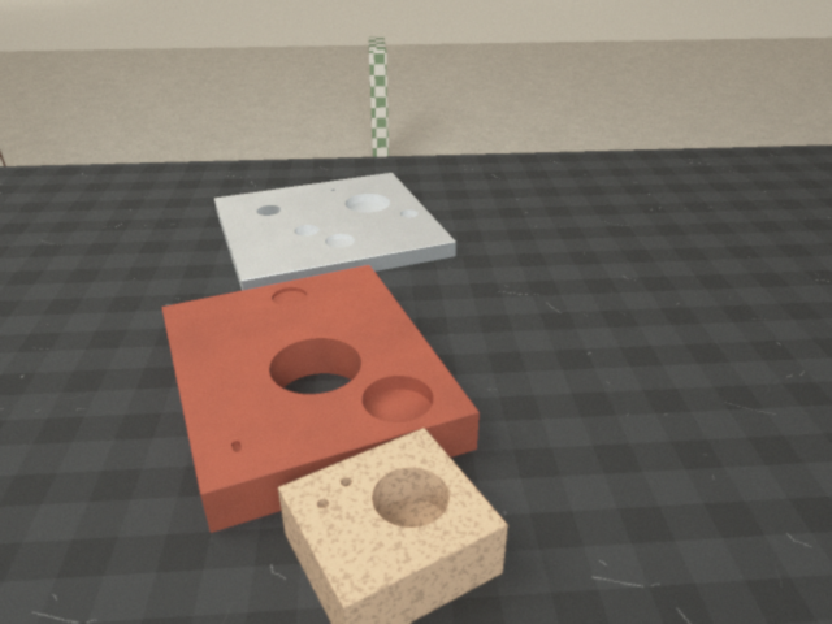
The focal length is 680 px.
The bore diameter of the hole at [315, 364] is 5.3 cm.
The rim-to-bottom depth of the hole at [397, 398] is 1.0 cm.
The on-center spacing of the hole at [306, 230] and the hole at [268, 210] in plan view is 5.5 cm.
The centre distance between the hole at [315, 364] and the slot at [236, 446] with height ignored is 7.3 cm.
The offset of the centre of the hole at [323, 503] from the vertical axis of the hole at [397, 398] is 8.4 cm.
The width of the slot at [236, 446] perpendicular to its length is 0.4 cm.
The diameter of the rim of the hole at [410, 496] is 3.5 cm.
